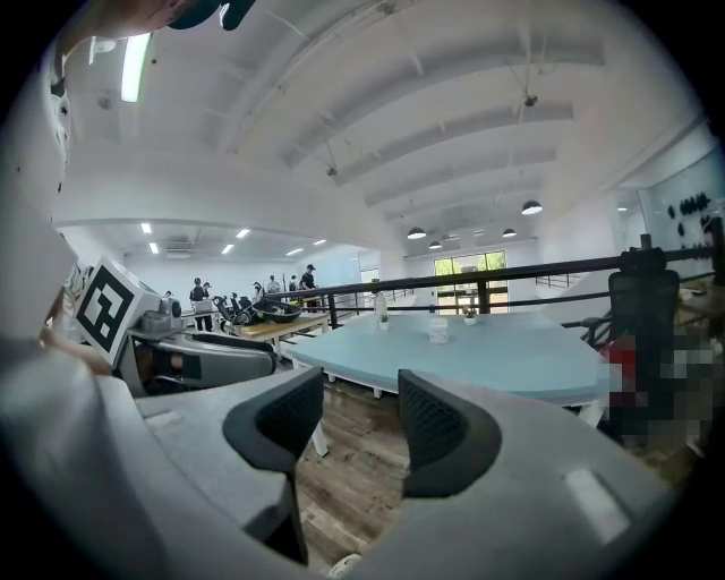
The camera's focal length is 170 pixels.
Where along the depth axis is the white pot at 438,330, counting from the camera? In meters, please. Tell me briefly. It's 0.64 metres away.
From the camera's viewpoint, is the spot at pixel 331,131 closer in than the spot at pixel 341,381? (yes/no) No.
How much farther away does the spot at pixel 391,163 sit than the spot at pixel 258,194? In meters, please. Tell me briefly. By about 0.67 metres.
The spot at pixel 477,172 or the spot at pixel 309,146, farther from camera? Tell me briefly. The spot at pixel 477,172 is further.
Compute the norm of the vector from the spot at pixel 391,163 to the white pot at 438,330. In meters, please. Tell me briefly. Close to 4.37 metres.
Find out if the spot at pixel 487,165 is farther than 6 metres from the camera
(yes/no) No.
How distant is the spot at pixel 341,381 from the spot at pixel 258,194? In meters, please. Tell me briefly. Best guess: 3.64 metres.
